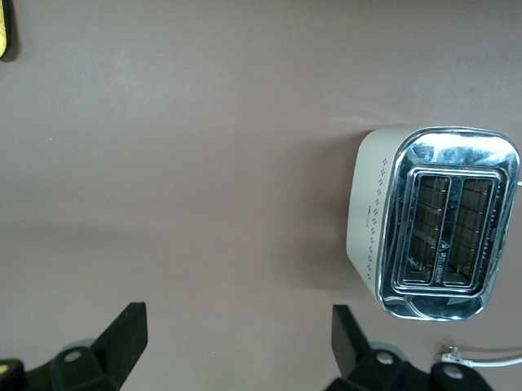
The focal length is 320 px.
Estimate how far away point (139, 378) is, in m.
0.64
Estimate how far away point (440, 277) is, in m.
0.40
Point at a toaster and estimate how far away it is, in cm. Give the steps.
Position in the image: (432, 197)
Opposite edges: (413, 318), (443, 127)
Span in the image = sqrt((443 - 413)**2 + (318 - 127)**2) = 193 px
True span ~ 24.7 cm
Depth = focal length * true span / span in the image = 320 * 24.7 / 193 = 41.0 cm
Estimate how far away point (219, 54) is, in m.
0.51
